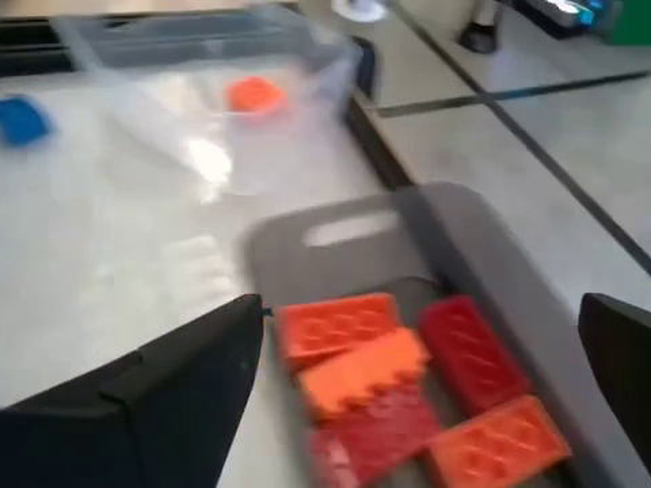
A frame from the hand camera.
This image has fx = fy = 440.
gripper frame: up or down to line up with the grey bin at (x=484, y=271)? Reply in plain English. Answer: In the gripper's frame, pointing straight at the grey bin at (x=484, y=271) requires the gripper to move down.
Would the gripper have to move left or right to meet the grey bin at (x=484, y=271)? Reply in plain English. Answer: Compared with the jaws, the grey bin at (x=484, y=271) is off to the right.
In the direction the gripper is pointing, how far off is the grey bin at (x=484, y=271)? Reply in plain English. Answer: The forward offset of the grey bin at (x=484, y=271) from the gripper's fingertips along the tool axis is 142 millimeters.
